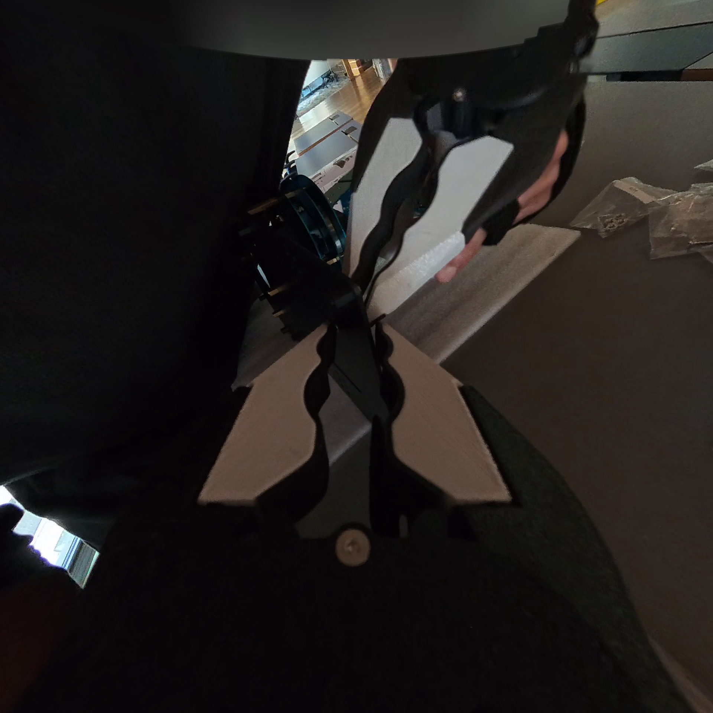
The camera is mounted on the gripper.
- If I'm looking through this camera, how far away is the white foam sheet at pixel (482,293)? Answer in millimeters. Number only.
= 247
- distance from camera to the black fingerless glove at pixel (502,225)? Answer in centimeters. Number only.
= 15.5
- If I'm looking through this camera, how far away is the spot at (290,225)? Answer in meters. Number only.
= 0.268
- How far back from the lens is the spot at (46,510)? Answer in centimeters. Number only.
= 28.2
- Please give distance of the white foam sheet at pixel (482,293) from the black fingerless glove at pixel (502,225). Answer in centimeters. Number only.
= 9.7
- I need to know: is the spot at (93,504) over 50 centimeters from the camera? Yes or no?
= no
